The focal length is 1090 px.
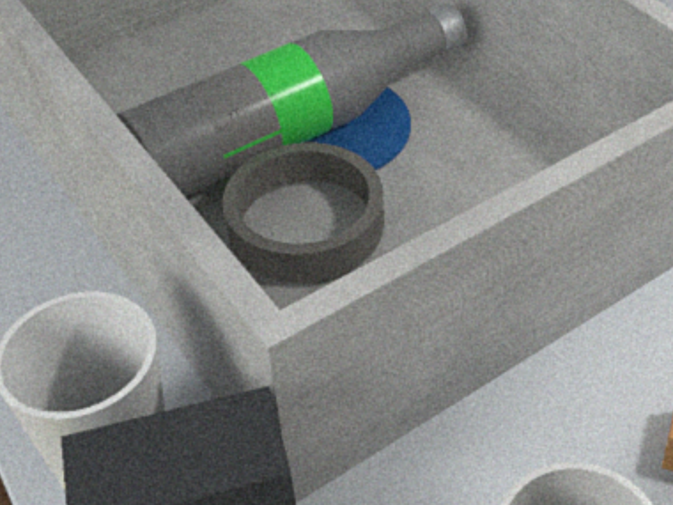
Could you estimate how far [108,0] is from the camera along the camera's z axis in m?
0.76

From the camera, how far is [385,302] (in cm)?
46.5

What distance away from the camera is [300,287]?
2.014ft

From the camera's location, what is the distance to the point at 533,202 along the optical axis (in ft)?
1.59

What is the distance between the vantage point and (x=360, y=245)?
607mm

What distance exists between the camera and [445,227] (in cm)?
47.7

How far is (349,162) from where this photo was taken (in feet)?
2.10

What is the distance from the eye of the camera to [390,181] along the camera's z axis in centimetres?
66.9

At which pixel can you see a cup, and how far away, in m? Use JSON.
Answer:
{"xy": [78, 369], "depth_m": 0.507}

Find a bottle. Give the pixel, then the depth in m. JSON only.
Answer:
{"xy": [282, 96], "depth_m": 0.644}
